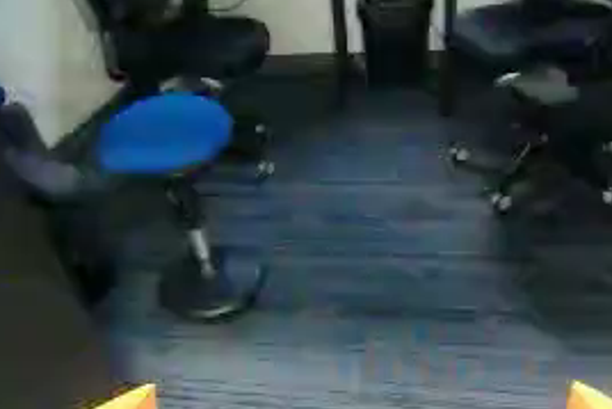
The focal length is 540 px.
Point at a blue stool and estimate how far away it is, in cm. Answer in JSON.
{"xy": [163, 138], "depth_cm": 129.7}
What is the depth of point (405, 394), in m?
1.336
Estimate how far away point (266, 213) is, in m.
1.996
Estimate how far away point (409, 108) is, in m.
2.605
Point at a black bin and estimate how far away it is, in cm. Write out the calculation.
Pixel: (398, 12)
Endpoints: (364, 37), (428, 37)
Size in pixels = 428 - 364 = 64 px
Actual size ≈ 31.7 cm
Depth = focal length * actual size / size in pixels = 540 * 31.7 / 64 = 267.5 cm
